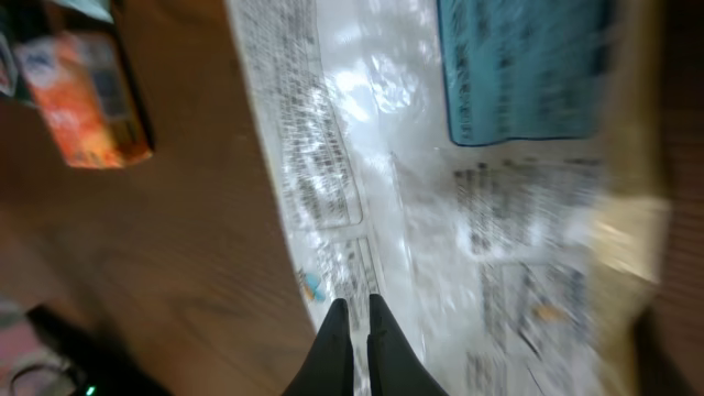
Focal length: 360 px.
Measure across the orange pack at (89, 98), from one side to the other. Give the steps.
Actual size ~ 5.3 cm
Opposite edges: (43, 115), (127, 86)
Size in pixels = sqrt((127 - 43)**2 + (115 - 86)**2) = 89 px
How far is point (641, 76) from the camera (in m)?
0.099
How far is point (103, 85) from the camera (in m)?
0.197
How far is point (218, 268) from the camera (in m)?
0.243
